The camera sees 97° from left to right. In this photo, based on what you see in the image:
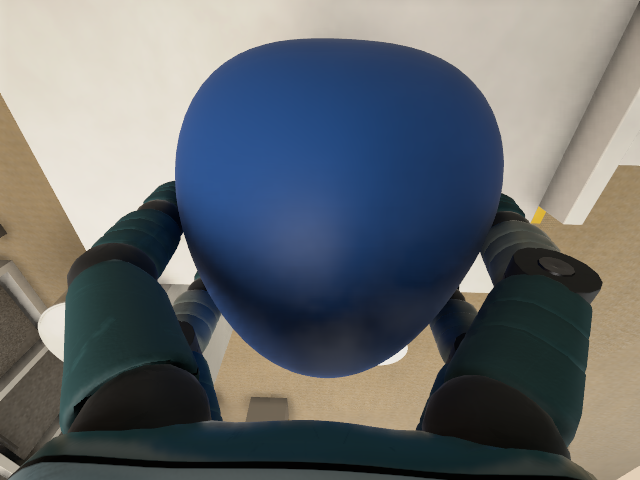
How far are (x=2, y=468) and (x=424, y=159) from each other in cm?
194.7

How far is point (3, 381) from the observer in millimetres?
1169

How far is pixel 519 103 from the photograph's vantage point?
0.332 metres

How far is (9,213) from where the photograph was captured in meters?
1.039

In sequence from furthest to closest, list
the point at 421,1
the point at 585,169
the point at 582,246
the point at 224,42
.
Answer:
the point at 582,246
the point at 585,169
the point at 224,42
the point at 421,1

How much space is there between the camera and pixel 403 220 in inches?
2.48

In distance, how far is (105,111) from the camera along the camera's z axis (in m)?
0.349

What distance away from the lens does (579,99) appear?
0.329m

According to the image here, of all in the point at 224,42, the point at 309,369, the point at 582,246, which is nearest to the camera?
the point at 309,369

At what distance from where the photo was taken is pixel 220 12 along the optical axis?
0.960 feet

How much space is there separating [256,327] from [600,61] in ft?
1.482

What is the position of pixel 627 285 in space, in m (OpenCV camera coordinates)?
(1.254, 0.186, 1.156)

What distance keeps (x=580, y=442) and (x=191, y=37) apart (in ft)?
9.785

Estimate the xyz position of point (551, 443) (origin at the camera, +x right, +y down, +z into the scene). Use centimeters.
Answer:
(3.0, 2.6, 3.7)

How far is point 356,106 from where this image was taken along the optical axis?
6.6cm

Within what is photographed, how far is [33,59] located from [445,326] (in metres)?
0.488

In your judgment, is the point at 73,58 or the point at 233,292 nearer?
the point at 233,292

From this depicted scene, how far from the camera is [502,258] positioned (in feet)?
0.258

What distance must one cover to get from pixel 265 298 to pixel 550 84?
1.371 ft

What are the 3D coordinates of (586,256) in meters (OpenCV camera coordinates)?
(1.017, 0.063, 1.082)

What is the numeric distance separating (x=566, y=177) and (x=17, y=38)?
66.1 cm

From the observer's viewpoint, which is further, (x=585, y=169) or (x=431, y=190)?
(x=585, y=169)

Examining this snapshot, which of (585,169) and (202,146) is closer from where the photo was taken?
(202,146)
